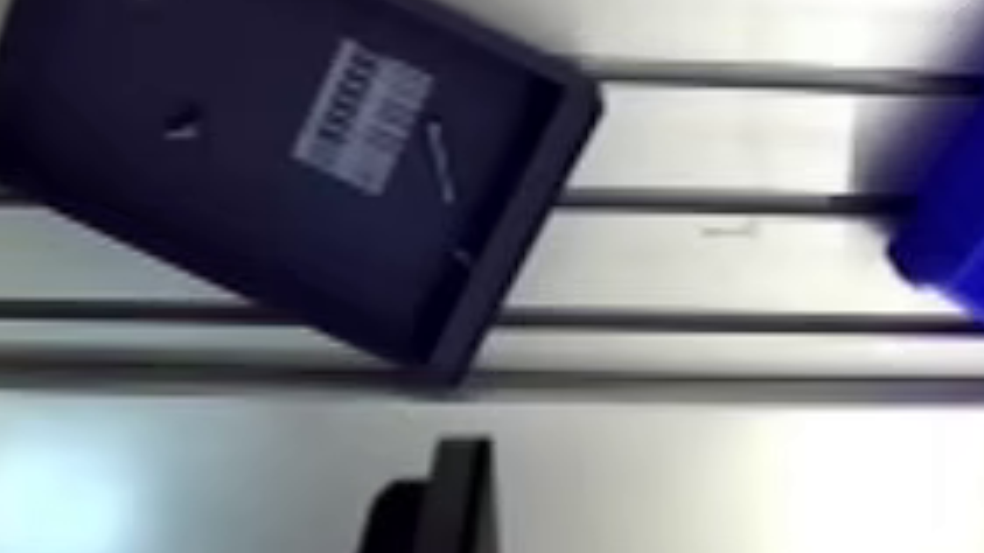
is the white label thinner than 20mm across
True or false?
=> false
How far away from the viewer does the white label sit? Reply in plain English.
=> Close to 484mm.
